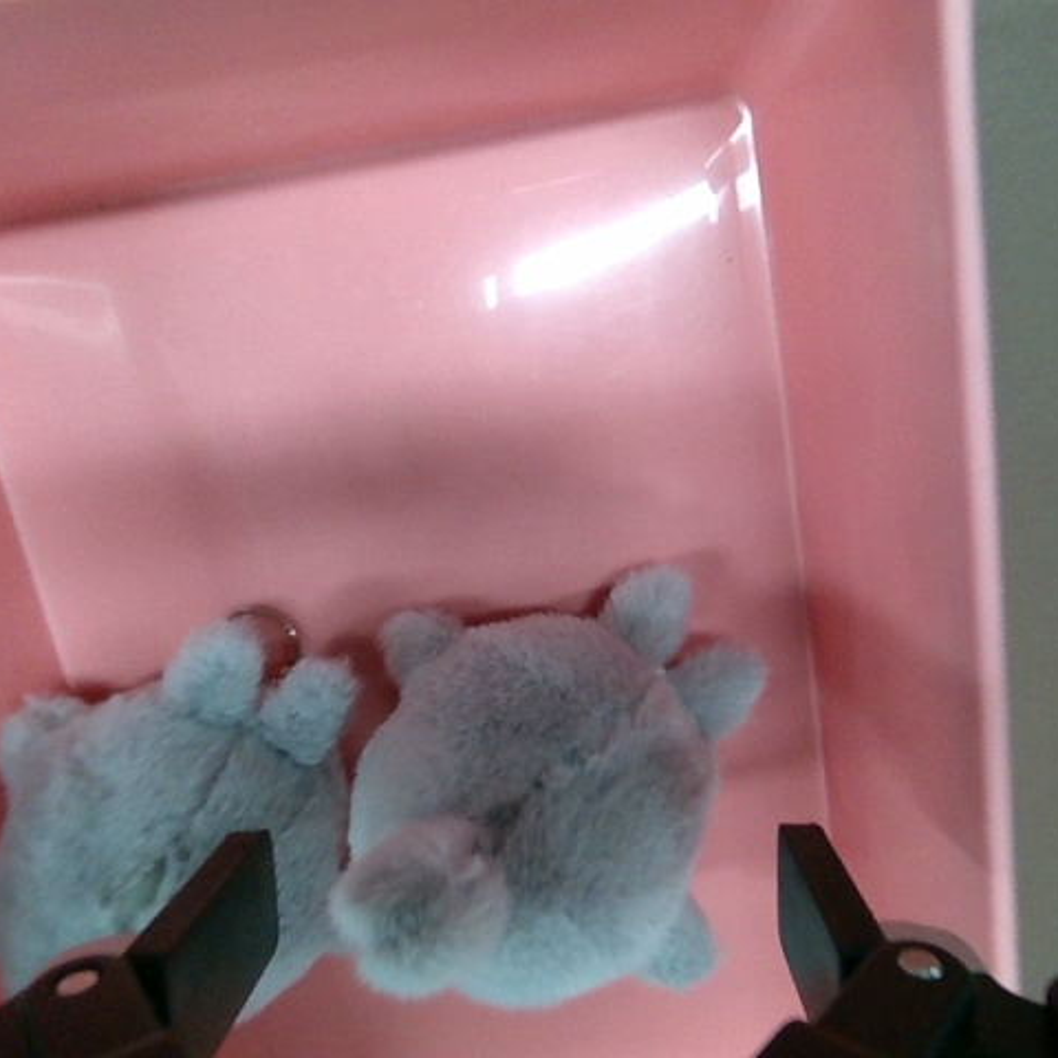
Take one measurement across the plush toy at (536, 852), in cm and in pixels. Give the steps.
Physical size ≈ 9.1 cm
Opposite edges: (510, 1005), (578, 617)
Apparent size = √((578 - 510)² + (1005 - 617)²) = 394 px
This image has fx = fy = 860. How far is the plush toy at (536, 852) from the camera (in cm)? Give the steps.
Depth = focal length · physical size / apparent size = 860 · 9.1 / 394 = 19.9 cm
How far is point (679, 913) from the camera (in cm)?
21.7
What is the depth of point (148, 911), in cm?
19.3
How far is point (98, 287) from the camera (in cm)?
22.3
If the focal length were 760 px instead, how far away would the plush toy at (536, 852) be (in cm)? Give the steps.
Depth = focal length · physical size / apparent size = 760 · 9.1 / 394 = 17.6 cm
